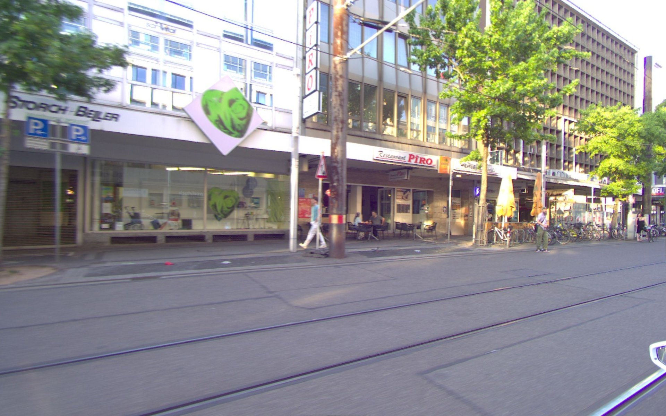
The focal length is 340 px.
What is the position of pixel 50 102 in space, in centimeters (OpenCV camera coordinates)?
(-709, -258, 849)

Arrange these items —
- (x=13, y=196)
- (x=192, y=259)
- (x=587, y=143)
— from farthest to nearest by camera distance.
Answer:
(x=587, y=143) → (x=13, y=196) → (x=192, y=259)

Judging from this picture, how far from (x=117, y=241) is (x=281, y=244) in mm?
5710

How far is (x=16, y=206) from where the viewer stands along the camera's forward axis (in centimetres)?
1478

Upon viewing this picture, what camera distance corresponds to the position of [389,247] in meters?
13.0

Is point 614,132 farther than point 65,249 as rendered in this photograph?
Yes

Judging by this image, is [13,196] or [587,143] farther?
[587,143]

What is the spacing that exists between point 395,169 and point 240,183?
722 centimetres

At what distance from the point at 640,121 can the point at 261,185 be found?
21695 millimetres

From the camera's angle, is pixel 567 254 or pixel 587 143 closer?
pixel 567 254

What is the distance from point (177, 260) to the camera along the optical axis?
9043 millimetres

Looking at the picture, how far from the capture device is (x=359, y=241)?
46.9 feet

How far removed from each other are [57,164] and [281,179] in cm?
787

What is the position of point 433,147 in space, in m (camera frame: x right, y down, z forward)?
(5.54, -3.42, 19.27)

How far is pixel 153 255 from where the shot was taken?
9.55 m

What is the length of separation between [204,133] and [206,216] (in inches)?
185

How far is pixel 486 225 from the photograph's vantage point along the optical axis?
1689cm

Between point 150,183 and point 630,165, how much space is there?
2774 centimetres

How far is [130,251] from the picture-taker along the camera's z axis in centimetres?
1019

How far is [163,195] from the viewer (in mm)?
13117

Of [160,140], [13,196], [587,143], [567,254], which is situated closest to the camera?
[160,140]

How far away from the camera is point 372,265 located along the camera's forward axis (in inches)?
358

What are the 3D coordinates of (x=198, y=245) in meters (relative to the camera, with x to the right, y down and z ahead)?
(-4.74, 1.15, 11.82)
